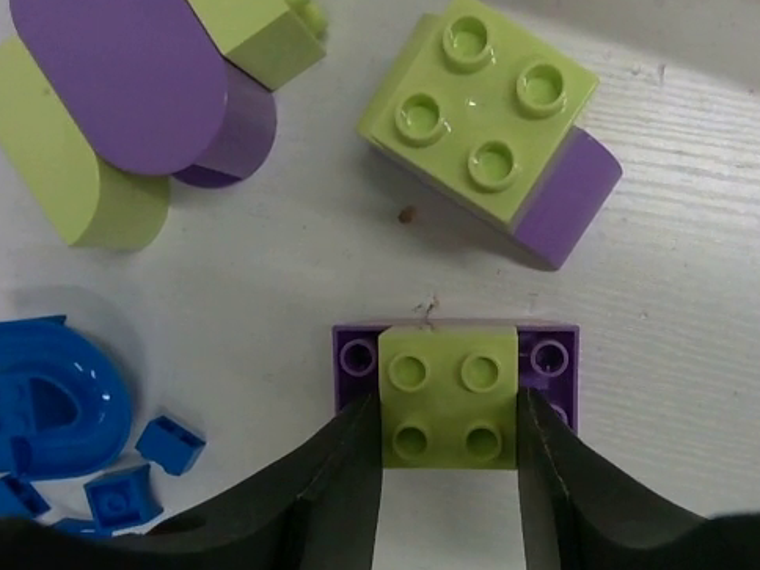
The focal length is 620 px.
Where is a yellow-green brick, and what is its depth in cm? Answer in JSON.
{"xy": [446, 377], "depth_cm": 13.8}
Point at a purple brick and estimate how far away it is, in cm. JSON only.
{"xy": [104, 21], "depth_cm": 14.1}
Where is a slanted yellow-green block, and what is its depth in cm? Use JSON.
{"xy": [252, 3], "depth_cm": 13.9}
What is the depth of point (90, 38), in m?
0.142
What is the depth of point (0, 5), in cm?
17.2
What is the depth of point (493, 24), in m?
0.112
